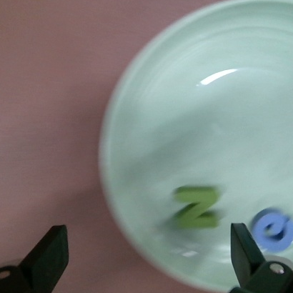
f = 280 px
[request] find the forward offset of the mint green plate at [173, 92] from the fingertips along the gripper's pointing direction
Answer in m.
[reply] The mint green plate at [173, 92] is 0.034 m ahead.
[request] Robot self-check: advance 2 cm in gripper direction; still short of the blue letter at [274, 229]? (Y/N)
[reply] Y
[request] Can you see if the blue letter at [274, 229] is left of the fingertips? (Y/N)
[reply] N
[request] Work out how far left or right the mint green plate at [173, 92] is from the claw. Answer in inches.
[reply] Probably 0.6 in to the right.
